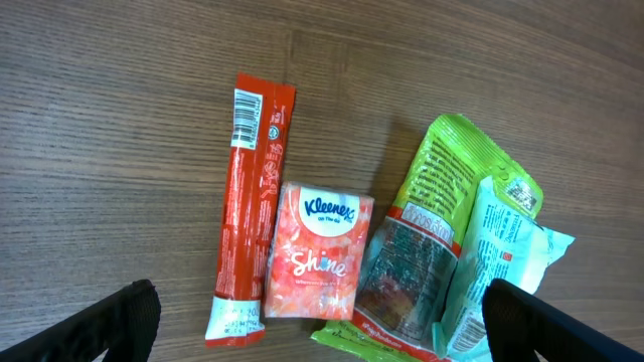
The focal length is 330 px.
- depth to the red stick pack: 18.8 cm.
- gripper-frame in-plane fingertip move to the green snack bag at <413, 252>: Right 5.8 cm; down 5.9 cm.
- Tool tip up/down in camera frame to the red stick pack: Up.
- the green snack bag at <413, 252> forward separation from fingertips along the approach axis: 9.6 cm.
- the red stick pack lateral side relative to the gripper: Left.
